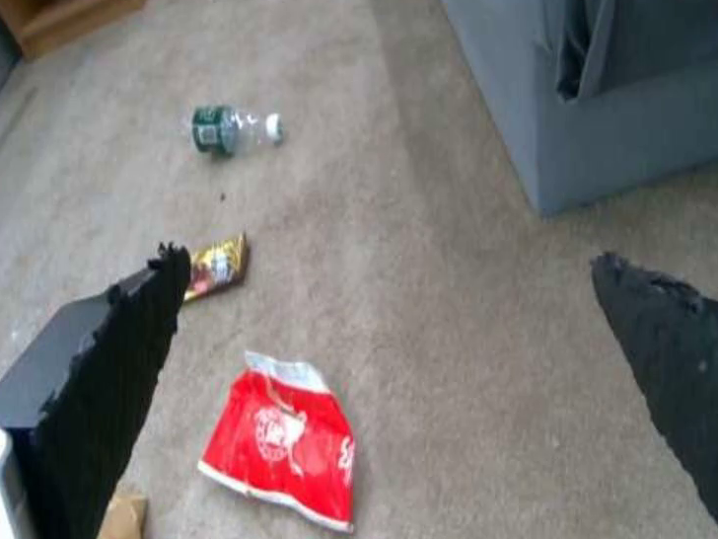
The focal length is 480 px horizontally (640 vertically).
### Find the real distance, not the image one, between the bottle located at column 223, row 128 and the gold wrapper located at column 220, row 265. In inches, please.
Approx. 9 inches.

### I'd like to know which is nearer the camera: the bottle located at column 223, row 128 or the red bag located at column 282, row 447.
The red bag.

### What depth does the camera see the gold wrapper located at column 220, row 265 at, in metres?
Approx. 0.66 metres.

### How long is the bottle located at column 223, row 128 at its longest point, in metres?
Approx. 0.15 metres.

